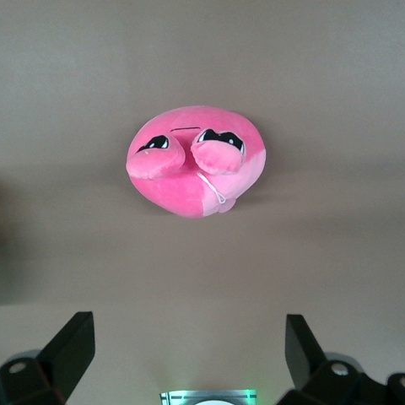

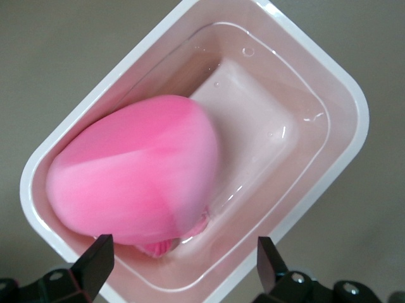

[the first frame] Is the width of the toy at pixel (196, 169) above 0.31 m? No.
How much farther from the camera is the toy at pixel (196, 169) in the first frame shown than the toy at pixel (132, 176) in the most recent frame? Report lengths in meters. 0.111 m.
